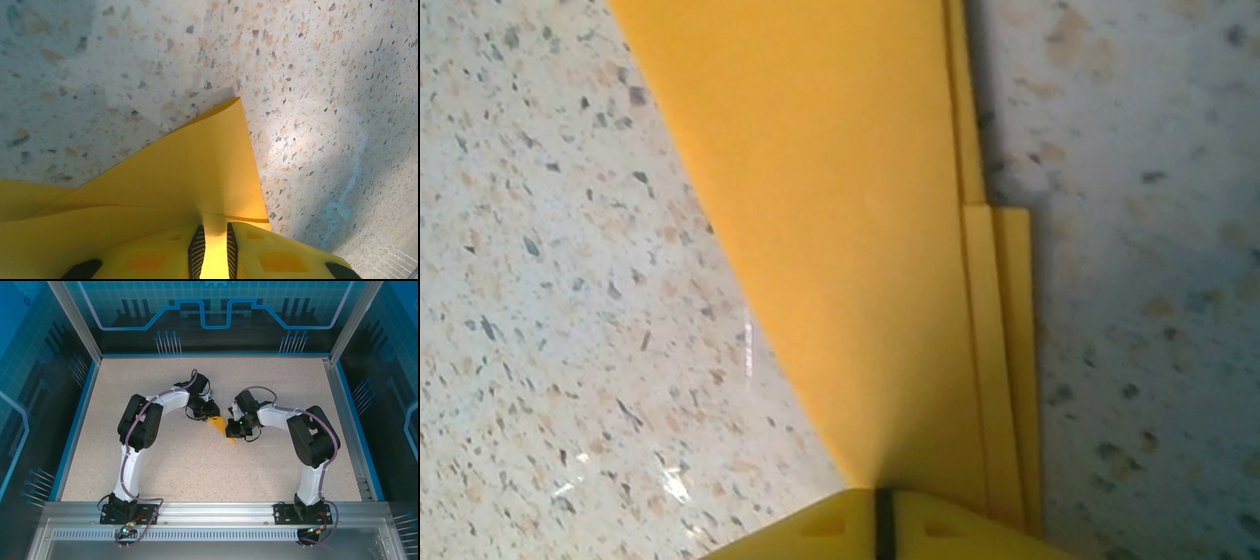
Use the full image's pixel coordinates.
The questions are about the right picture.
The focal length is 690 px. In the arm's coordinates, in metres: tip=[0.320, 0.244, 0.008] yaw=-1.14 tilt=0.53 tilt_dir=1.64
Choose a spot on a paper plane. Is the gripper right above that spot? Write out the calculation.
Paper plane: at (823, 159)
Spot straight below the gripper: (898, 521)
Offset right in the picture ≈ -0.008 m
Offset up in the picture ≈ 0.050 m
Picture right, in the arm's axes = (cos(yaw), sin(yaw)) = (cos(-1.14), sin(-1.14)) = (0.418, -0.909)
Picture up, in the arm's axes = (-sin(yaw), cos(yaw)) = (0.909, 0.418)
Move = offset right × picture right + offset up × picture up = -0.008 × (0.418, -0.909) + 0.050 × (0.909, 0.418) = (0.042, 0.028) m
Target = tip + move = (0.320, 0.244) + (0.042, 0.028) = (0.362, 0.272) m
Distance to move = √(0.042² + 0.028²) = 0.050 m
Lined up (within 0.02 m)? 0.050 ≥ 0.02, so no
